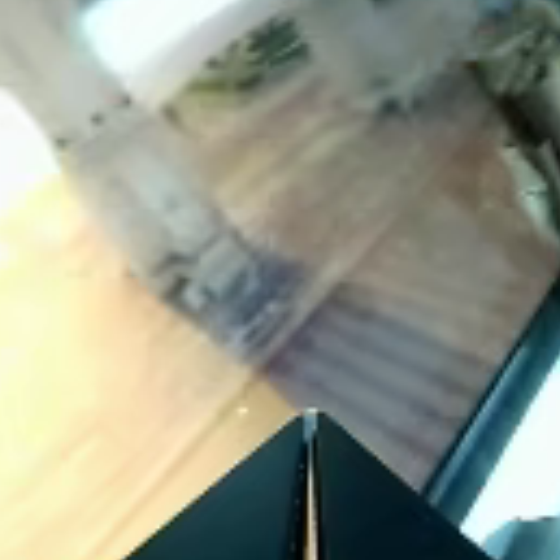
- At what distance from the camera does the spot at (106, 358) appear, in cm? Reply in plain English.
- The depth of the spot at (106, 358) is 54.7 cm.
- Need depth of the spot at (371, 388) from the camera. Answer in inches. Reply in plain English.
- Measured from the camera, the spot at (371, 388) is 27.0 in away.
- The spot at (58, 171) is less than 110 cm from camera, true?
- yes
